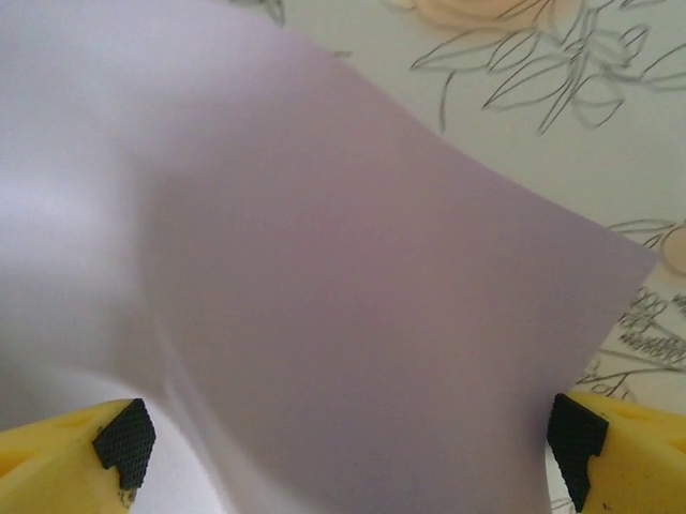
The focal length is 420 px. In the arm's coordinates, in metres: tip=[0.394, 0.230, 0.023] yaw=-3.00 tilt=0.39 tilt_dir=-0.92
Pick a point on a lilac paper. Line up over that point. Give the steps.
Lilac paper: at (377, 310)
Going straight down, the gripper lands at: (358, 399)
Gap right in the image: about 0.005 m
Gap up in the image: about 0.022 m
Image right, in the arm's axes = (cos(yaw), sin(yaw)) = (cos(-3.00), sin(-3.00)) = (-0.990, -0.141)
Image up, in the arm's axes = (-sin(yaw), cos(yaw)) = (0.141, -0.990)
Move = gap right * image right + gap up * image up = 0.005 * (-0.990, -0.141) + 0.022 * (0.141, -0.990) = (-0.002, -0.022) m
Goal = tip + move = (0.394, 0.230) + (-0.002, -0.022) = (0.392, 0.208) m
Length of the move = sqrt((-0.002)^2 + (-0.022)^2) = 0.022 m
Already lined up (within 0.02 m)? 0.022 >= 0.02, so no
